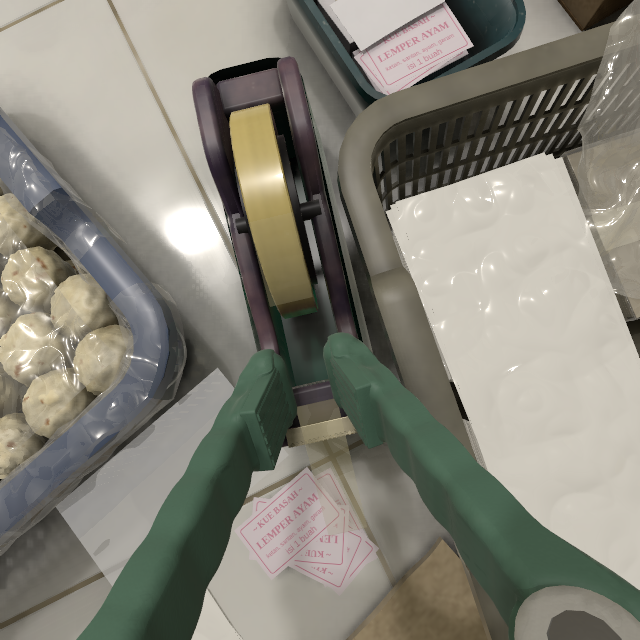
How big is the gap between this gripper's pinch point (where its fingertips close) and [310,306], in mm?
37

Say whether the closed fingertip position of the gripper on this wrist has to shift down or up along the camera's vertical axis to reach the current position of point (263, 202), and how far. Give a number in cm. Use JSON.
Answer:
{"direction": "up", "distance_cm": 7.0}

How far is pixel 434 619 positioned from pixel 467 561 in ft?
0.676

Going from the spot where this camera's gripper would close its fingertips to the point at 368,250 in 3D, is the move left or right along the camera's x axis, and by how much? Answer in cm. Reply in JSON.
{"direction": "right", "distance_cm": 2.7}

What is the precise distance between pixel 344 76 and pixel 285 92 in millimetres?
89

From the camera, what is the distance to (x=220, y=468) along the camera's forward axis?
0.385 ft

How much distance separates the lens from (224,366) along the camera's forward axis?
0.278m

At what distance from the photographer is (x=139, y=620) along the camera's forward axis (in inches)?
3.09

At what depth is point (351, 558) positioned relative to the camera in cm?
25.8

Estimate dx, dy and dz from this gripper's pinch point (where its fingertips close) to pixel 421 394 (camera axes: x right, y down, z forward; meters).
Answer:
(0.046, 0.007, -0.006)

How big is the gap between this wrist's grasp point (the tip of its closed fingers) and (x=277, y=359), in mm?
19

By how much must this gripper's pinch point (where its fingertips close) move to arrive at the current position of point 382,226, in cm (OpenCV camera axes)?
(3.3, -6.7, 1.5)

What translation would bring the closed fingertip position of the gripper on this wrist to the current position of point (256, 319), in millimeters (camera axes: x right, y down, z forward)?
(-30, -24, 45)

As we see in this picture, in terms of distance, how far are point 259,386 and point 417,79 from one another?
8.62 inches

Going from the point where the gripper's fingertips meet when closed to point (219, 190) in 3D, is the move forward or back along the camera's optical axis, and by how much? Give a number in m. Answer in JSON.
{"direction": "forward", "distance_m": 0.029}

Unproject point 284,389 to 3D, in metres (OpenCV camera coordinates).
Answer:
(-0.014, 0.028, 0.165)

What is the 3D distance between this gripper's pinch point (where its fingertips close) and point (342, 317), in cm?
5.5

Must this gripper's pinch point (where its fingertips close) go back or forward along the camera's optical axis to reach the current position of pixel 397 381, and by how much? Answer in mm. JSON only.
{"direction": "back", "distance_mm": 40}

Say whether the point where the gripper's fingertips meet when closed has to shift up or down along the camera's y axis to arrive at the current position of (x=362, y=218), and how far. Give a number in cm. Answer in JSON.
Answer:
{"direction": "up", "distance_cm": 7.1}

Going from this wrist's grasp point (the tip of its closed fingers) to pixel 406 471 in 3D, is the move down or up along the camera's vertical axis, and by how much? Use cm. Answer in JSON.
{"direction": "down", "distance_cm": 2.1}
